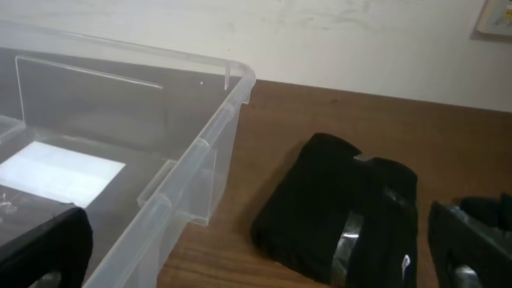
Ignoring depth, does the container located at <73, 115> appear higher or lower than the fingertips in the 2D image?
higher
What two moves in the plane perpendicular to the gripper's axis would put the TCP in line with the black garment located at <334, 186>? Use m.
right by 0.081 m, down by 0.122 m
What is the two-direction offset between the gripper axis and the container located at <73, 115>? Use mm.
left by 220 mm, down by 110 mm
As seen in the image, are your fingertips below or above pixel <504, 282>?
above
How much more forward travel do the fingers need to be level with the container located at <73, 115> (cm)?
29.5 cm
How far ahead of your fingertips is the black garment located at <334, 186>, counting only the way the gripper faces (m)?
0.173 m
